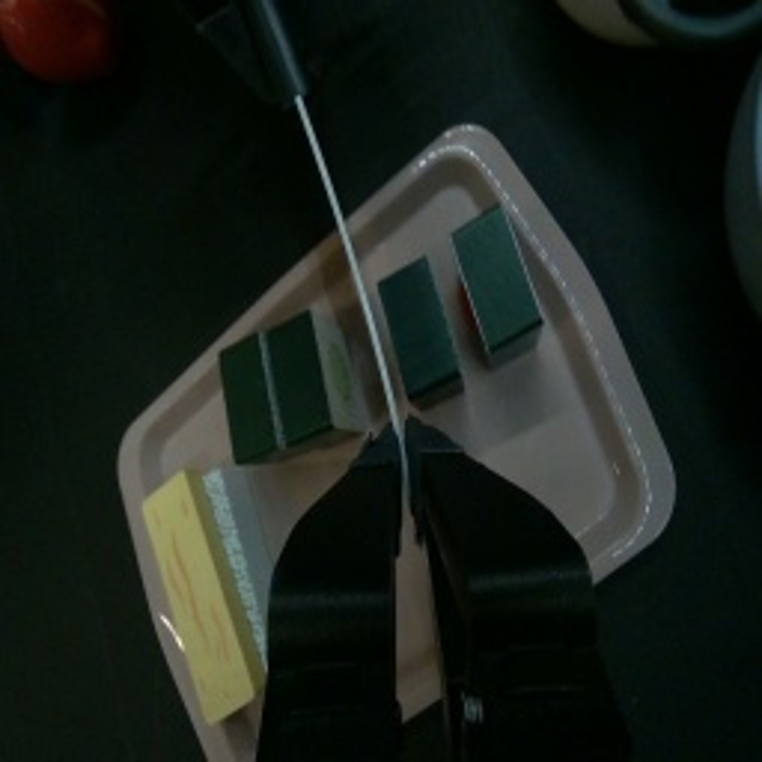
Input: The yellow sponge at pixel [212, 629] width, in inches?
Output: 1.1in
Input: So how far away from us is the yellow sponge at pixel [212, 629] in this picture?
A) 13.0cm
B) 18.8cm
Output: B) 18.8cm
